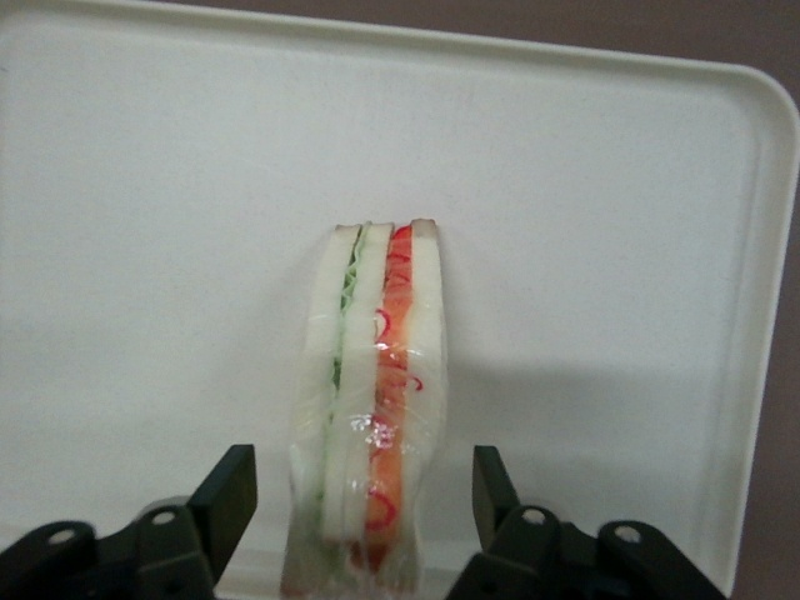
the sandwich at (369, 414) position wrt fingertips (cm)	right by 0.2, then up by 2.1, then back by 1.0
